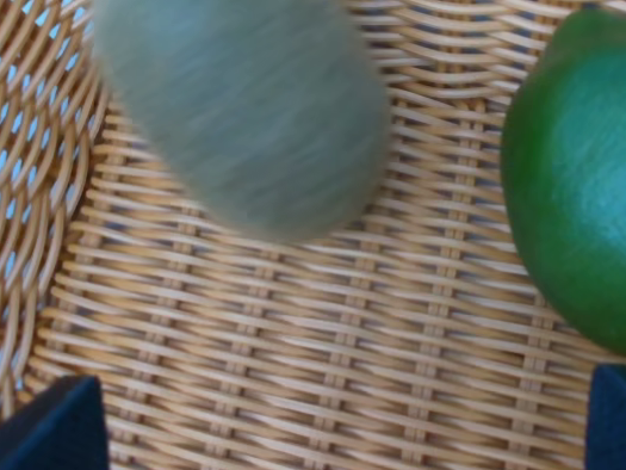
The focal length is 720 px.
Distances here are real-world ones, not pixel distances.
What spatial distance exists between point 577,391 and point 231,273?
4.55 inches

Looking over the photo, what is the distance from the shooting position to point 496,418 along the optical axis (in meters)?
0.222

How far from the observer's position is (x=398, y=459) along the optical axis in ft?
0.730

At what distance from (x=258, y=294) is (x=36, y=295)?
0.259 feet

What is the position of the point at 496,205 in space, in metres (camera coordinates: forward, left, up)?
(0.235, -0.060, 0.010)

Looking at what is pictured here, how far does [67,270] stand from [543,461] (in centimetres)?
17.0

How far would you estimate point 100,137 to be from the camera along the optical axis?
26.9 centimetres

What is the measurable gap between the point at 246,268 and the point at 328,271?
2.8 cm

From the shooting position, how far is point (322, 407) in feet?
0.750

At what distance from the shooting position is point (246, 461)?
22.9cm

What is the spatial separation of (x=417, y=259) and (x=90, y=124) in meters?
0.132

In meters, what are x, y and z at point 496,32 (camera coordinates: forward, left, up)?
(0.223, -0.057, 0.063)

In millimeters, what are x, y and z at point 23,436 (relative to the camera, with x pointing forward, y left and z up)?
(97, 38, -27)

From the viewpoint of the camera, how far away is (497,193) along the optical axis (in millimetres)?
236

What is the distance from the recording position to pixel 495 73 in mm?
232

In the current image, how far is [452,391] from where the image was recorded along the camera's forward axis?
22.5cm

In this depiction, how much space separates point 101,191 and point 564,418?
17.2 centimetres

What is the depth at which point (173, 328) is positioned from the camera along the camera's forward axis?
242mm
